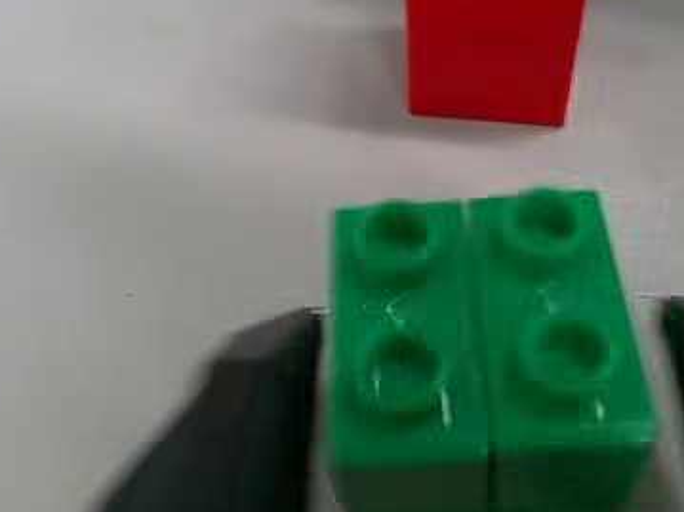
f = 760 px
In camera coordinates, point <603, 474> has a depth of 0.079 metres.
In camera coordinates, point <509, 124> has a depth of 0.142 metres.
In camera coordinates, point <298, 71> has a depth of 0.154 metres.
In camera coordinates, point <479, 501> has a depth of 0.083 metres.
